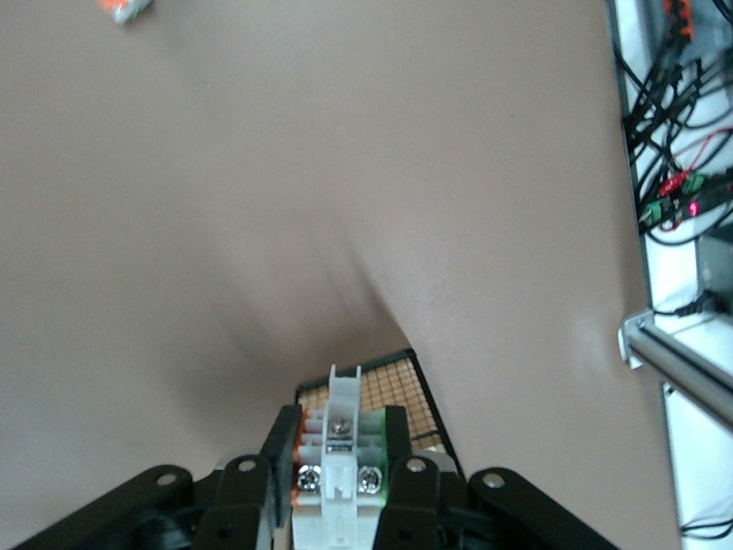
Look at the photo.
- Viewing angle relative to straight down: 22°
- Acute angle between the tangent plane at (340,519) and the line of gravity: 80°
